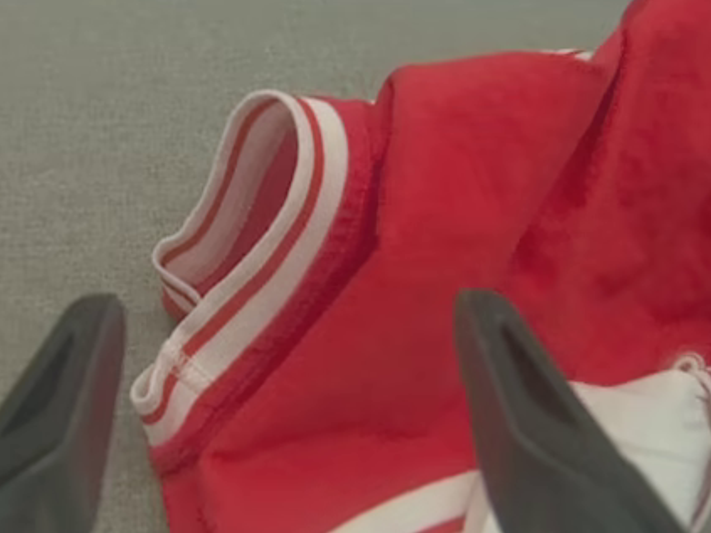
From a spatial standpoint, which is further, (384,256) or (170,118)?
(170,118)

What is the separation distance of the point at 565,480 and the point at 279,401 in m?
0.117

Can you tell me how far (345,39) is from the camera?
395 mm

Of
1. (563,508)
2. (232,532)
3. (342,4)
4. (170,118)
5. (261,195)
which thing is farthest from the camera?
(342,4)

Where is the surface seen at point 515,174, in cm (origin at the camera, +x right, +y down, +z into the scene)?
(3.7, -2.2, 19.4)

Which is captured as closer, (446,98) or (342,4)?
(446,98)

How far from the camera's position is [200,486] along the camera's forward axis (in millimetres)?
189

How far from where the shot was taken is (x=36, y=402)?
0.271 ft

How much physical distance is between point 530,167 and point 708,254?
0.078 meters

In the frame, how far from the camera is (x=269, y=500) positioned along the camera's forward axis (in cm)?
18.5

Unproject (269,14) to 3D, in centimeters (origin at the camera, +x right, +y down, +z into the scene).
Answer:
(-4.4, -12.8, 41.5)

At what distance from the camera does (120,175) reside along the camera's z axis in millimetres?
291

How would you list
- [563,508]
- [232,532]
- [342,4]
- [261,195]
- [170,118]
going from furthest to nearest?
[342,4] → [170,118] → [261,195] → [232,532] → [563,508]

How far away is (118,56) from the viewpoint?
36.0cm

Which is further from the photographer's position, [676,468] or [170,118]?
[170,118]

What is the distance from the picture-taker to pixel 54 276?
25.1 centimetres

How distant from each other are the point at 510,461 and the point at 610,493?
1.2 centimetres

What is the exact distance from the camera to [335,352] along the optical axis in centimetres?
18.9

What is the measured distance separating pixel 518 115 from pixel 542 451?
0.423 feet

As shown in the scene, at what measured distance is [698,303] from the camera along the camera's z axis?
0.809ft

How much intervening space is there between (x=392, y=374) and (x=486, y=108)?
0.066 m

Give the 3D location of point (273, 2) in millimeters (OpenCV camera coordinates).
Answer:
(-43, -138, 427)

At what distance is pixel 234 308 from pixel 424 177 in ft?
0.178
